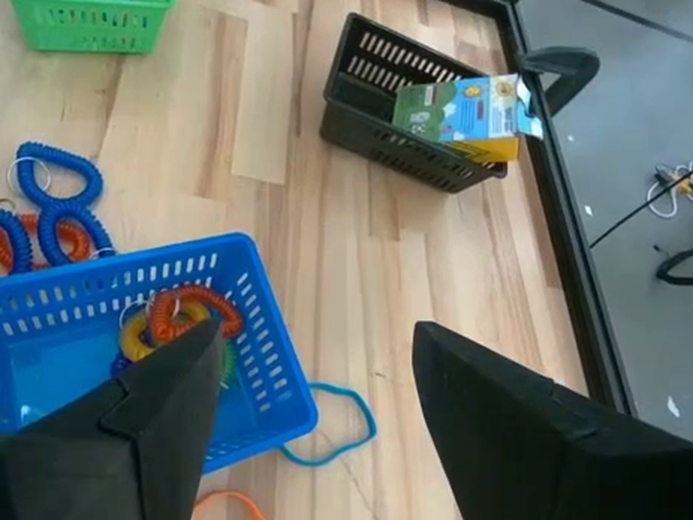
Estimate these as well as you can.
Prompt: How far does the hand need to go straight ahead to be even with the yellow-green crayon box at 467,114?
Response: Around 29.3 cm to go.

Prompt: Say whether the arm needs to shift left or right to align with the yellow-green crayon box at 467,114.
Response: Should be right.

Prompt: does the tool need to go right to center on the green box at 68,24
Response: No

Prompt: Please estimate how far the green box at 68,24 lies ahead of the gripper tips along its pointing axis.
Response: 28.1 cm more.

